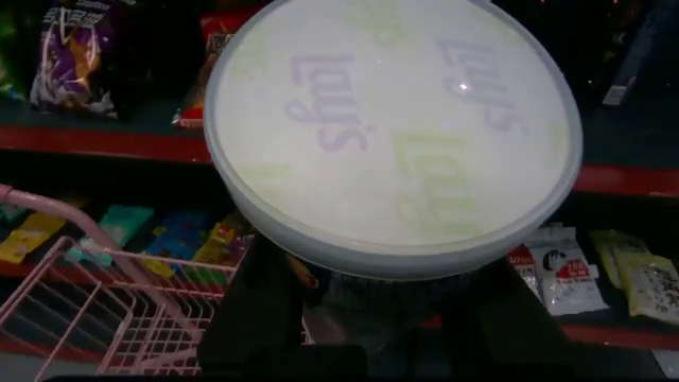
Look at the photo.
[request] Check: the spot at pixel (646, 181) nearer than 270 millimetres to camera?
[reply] no
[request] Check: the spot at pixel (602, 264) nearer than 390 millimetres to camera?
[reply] no
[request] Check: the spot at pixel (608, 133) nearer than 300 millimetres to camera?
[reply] no
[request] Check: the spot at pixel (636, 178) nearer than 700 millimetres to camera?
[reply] yes
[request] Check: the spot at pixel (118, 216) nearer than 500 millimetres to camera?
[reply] no
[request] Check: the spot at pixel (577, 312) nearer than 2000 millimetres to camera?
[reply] yes
